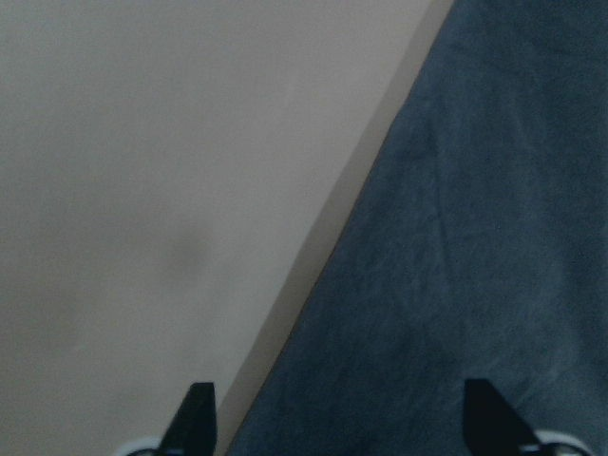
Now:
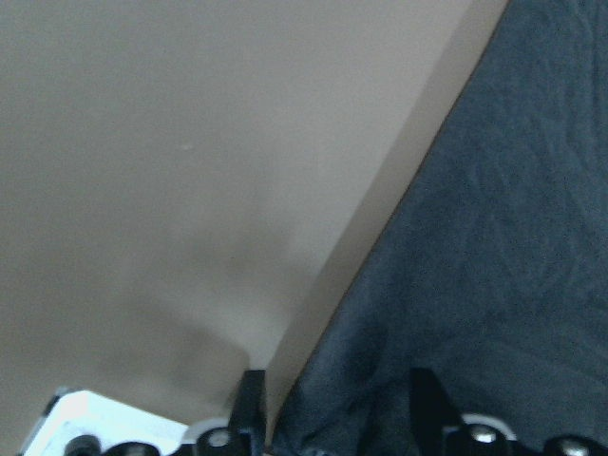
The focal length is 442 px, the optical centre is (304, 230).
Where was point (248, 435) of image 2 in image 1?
on the gripper
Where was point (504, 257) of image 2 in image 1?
out of view
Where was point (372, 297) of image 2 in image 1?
out of view
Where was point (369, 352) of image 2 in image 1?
out of view
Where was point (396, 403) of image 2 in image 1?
out of view
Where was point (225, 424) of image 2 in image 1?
on the gripper
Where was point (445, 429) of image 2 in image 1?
on the gripper
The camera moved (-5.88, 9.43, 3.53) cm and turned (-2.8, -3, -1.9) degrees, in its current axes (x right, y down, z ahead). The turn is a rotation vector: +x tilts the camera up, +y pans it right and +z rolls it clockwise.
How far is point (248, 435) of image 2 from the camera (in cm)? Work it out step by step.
Same point in image 1: it moves with the camera, so can't triangulate
Estimated depth ≈ 11.5 cm
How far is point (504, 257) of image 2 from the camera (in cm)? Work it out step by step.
Same point in image 1: out of view, so can't triangulate
Estimated depth ≈ 19.6 cm
